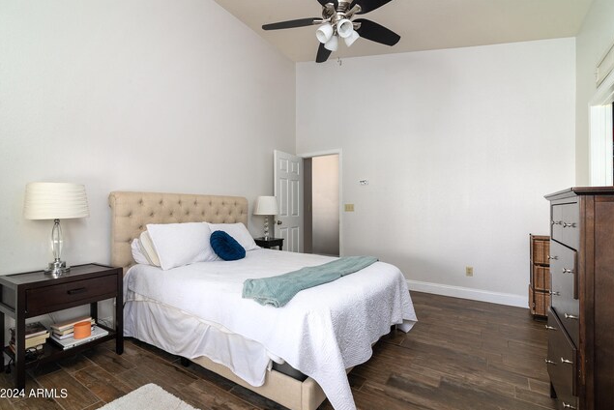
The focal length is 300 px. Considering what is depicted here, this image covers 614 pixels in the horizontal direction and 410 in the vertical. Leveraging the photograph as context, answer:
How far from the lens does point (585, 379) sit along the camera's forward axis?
44.7 inches

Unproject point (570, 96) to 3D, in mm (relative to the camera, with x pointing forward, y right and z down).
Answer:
(3352, 2940, -1214)

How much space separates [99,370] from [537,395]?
282 cm

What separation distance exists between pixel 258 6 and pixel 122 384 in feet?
12.5

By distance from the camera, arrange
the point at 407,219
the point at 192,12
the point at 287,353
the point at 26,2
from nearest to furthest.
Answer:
the point at 287,353 < the point at 26,2 < the point at 192,12 < the point at 407,219

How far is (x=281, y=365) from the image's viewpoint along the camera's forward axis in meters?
1.66

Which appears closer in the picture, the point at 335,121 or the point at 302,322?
the point at 302,322

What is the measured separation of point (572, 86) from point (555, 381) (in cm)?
331

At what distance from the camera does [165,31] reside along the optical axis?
304 cm

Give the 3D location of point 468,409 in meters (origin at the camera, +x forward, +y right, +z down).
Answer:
(1.70, 0.92, 1.16)

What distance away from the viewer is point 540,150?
3476mm

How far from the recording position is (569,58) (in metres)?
3.36

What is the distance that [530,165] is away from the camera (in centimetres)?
352

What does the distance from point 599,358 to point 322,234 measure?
6.31m

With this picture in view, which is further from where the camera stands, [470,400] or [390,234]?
[390,234]

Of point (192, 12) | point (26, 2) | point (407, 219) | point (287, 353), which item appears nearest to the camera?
point (287, 353)

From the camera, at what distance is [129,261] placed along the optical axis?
265 cm

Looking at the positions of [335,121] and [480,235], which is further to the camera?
[335,121]

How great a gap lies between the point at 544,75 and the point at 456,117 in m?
0.97

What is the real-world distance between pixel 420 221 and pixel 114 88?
3.77m

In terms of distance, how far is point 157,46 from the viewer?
2975 millimetres

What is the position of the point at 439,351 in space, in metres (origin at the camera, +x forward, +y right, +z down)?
(2.37, 1.05, 1.16)

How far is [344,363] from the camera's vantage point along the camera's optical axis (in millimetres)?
1712
